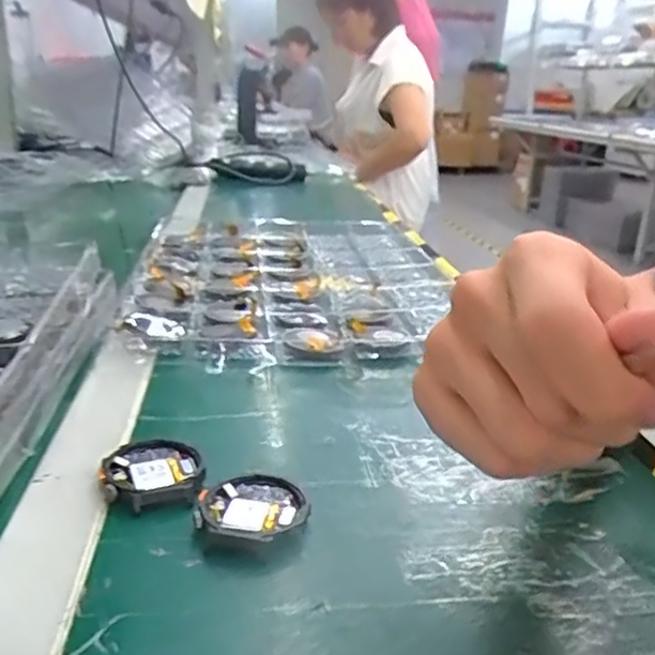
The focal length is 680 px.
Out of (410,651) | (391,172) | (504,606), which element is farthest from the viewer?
(391,172)

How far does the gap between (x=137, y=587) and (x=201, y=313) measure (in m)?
0.306

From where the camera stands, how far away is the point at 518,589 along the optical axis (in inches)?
10.84

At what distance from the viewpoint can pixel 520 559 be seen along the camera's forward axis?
0.292m

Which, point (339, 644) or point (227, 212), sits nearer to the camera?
point (339, 644)

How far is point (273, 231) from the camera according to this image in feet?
2.717

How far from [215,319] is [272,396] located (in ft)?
0.411

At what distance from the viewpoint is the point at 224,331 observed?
1.669 feet

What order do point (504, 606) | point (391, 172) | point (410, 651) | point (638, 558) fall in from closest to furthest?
1. point (410, 651)
2. point (504, 606)
3. point (638, 558)
4. point (391, 172)

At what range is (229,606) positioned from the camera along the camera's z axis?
0.259 m

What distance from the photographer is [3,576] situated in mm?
266

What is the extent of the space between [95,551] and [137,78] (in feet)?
4.708

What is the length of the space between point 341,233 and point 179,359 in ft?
1.390

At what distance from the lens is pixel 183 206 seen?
1.165m

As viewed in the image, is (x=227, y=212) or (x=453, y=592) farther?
(x=227, y=212)

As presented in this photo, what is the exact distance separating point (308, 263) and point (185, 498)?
0.451 metres

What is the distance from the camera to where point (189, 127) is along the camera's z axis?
1.619m

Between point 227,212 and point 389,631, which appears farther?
point 227,212

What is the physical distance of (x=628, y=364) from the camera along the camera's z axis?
0.170 meters

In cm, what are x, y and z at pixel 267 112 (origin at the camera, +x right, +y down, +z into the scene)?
(-19.8, -70.2, 221.8)

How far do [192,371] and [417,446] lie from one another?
0.546ft

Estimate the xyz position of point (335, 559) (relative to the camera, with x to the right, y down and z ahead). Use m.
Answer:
(0.003, 0.098, 0.287)

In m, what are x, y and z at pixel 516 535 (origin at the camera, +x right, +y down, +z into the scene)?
(0.086, 0.095, 0.308)
